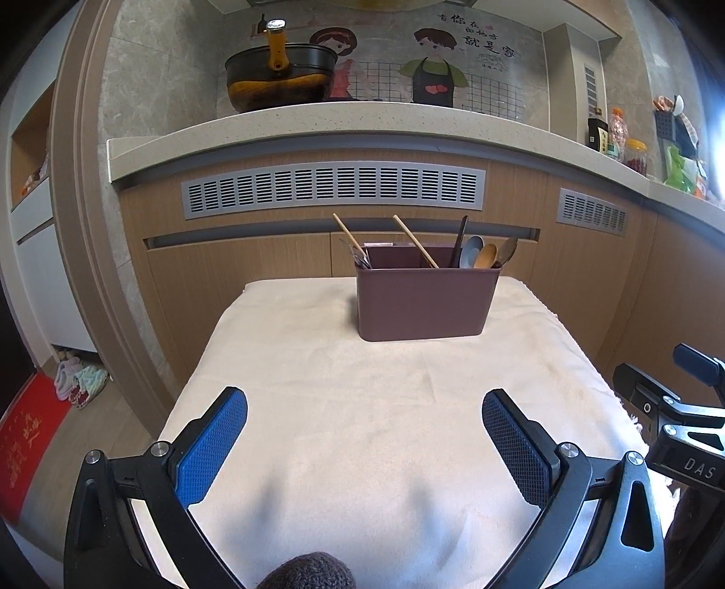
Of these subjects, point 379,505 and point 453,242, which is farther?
point 453,242

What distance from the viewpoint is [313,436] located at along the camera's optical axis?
0.24 meters

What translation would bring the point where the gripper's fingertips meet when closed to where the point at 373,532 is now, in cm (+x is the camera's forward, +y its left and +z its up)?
(2.4, -0.8, -13.1)

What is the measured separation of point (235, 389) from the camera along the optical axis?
104 mm

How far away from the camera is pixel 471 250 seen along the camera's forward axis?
372 millimetres

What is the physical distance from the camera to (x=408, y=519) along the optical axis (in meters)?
0.16

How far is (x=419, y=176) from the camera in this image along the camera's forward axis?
0.45 m

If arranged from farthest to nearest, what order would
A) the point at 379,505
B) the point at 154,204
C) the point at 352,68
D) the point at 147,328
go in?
1. the point at 352,68
2. the point at 147,328
3. the point at 154,204
4. the point at 379,505

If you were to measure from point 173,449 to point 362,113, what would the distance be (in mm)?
474

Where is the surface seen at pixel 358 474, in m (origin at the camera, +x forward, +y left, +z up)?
(0.201, 0.004, -0.140)

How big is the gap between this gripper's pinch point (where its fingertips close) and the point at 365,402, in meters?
0.16

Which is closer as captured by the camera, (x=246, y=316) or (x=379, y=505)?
(x=379, y=505)

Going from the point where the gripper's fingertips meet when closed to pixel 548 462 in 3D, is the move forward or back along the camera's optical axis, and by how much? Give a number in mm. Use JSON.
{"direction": "back", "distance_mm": 72}

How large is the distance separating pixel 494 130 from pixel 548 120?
0.85m

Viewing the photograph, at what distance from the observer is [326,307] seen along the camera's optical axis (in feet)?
1.43

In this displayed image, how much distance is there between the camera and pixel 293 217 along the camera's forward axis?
47.9 cm

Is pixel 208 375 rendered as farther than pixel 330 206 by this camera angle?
No

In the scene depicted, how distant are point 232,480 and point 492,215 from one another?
1.872 ft

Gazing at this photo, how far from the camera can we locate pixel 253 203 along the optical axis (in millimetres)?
461

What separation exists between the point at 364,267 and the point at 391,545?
275 millimetres

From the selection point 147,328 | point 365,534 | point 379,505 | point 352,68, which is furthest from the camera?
point 352,68

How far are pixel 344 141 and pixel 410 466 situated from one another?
47.2 cm

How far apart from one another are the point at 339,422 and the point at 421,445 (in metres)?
0.08

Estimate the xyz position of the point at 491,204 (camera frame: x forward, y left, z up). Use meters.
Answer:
(0.470, -0.246, 0.196)

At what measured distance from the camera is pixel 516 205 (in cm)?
46.8

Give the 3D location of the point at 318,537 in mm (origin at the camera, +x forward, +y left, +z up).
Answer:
(150, 33, -169)

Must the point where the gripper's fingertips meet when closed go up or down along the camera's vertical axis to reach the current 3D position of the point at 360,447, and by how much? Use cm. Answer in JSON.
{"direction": "down", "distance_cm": 9.1}
